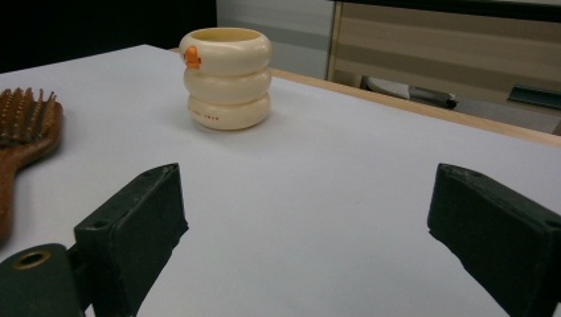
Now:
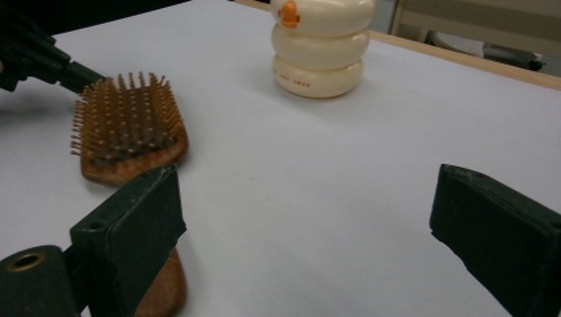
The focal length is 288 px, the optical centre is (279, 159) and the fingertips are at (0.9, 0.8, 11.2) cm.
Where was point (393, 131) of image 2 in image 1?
[294, 155]
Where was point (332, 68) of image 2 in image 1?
[239, 102]
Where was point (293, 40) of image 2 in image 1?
[202, 80]
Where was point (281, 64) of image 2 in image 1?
[193, 101]
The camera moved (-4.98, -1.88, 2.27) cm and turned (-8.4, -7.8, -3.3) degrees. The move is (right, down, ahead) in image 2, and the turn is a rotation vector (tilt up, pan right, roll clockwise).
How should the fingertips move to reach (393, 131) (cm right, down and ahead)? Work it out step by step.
In image 1: (294, 155)
Lens distortion: small
With the camera's turn undone = (294, 155) rotated by (8.4, 7.8, 3.3) degrees = (336, 114)
Parallax in x = 336 - 393 = -57 px
Pixels from centre = 336 - 279 = 57 px
Depth = (focal length * move right - pixels from centre * move ahead) / parallax = (288 * (-4.98) - 57 * 2.27) / (-57) = (-1434.24 - 129.39) / (-57) = -1563.63 / (-57) = 27.4 cm
Right of the camera ≈ 11.0 cm
Down from the camera ≈ -2.7 cm
From the fingertips = (right, down, depth) - fingertips = (11.0, -2.7, 27.4) - (0.9, 0.8, 11.2) = (10.1, -3.5, 16.2) cm
If I closed now, would that point be between the fingertips? no
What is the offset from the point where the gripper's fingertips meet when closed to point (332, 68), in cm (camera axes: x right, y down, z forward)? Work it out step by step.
In image 1: (239, 102)
Lens distortion: small
With the camera's turn undone = (239, 102) rotated by (8.4, 7.8, 3.3) degrees = (282, 56)
Parallax in x = 282 - 332 = -50 px
Pixels from centre = 282 - 279 = 3 px
Depth = (focal length * move right - pixels from centre * move ahead) / parallax = (288 * (-4.98) - 3 * 2.27) / (-50) = (-1434.24 - 6.81) / (-50) = -1441.05 / (-50) = 28.8 cm
Right of the camera = (x - centre x) * depth / focal length = (332 - 279) * 28.8 / 288 = 5.3 cm
Down from the camera = (y - centre y) * depth / focal length = (68 - 159) * 28.8 / 288 = -9.1 cm
From the fingertips = (right, down, depth) - fingertips = (5.3, -9.1, 28.8) - (0.9, 0.8, 11.2) = (4.4, -9.9, 17.6) cm
If I closed now, would that point be between the fingertips? no
